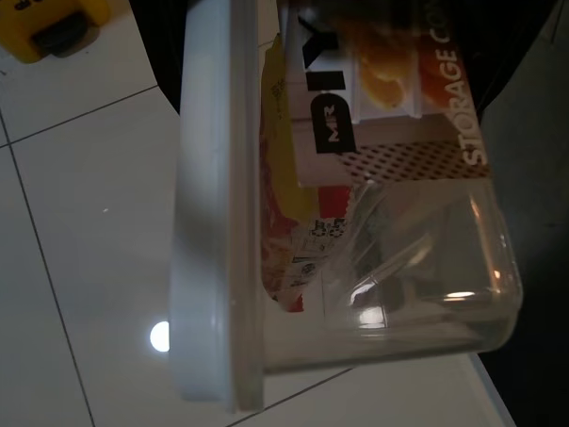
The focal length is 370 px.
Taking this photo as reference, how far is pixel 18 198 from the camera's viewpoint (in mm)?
606

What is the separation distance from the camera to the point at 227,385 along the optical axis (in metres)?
0.056

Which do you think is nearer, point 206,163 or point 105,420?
point 206,163

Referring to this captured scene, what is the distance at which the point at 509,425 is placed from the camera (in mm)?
503

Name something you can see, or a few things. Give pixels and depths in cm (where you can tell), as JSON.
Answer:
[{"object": "white lid", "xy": [211, 199], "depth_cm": 5.9}, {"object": "clear plastic storage container", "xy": [399, 274]}]

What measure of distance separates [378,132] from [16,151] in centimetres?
75.5

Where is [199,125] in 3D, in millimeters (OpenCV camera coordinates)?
(-14, -14, 60)

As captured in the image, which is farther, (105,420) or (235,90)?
(105,420)

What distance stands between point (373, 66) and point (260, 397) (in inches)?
2.35

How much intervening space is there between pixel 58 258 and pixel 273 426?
0.406 meters

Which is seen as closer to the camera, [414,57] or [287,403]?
[414,57]

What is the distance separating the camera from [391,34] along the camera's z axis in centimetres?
6.7

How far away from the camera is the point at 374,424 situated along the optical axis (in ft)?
1.661

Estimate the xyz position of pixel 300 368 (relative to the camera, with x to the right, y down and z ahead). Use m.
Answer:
(0.004, 0.033, 0.079)

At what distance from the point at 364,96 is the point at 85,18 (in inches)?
33.25

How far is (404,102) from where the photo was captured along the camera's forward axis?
0.065 m

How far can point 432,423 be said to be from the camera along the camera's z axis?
0.506 metres

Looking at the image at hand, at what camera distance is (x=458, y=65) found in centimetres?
6.7
